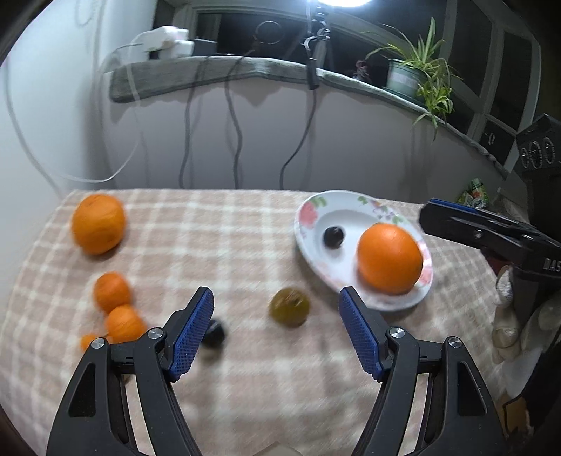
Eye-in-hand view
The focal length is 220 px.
Q1. From this photo, how wide is the green fruit at pixel (289, 307), in cm? Roughly is fine. Answer in JSON.
A1. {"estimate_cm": 3}

Q2. Which lies at the greater depth: the potted plant or the plate? Answer in JSON.
A2. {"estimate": "potted plant"}

Q3. Need the closer of the green fruit at pixel (289, 307) and the beige checked cloth to the camera. Answer in JSON.
A3. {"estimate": "green fruit"}

